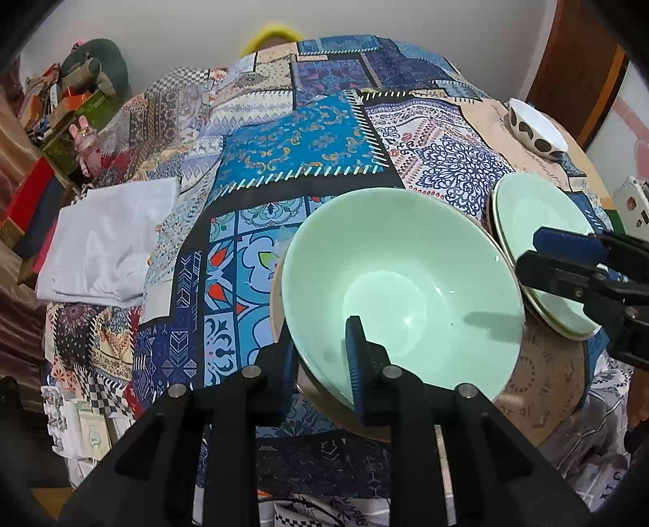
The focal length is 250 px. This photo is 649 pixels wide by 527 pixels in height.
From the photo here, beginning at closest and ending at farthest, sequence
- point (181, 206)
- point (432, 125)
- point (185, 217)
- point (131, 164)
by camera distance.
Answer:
point (432, 125), point (185, 217), point (181, 206), point (131, 164)

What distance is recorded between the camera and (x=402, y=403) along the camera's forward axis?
0.205 ft

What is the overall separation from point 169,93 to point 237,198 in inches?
28.33

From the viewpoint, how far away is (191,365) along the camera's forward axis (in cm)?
16.0

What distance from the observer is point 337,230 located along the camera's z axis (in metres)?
0.146

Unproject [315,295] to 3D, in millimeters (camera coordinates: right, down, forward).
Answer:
(-5, 18, 135)

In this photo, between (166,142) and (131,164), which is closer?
(131,164)

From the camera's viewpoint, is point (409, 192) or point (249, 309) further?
point (249, 309)

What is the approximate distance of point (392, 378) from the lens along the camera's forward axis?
0.074 metres

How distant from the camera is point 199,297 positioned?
0.617 feet

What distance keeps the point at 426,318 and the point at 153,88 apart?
3.164 feet

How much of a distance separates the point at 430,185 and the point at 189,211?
0.302m

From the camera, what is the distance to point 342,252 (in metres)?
0.151

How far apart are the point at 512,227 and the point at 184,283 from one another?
30.2cm

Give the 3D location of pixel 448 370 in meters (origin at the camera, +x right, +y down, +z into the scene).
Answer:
(0.077, 0.068, 0.132)

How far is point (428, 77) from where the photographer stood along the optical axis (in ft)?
1.477

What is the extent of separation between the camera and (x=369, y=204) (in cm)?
15.3
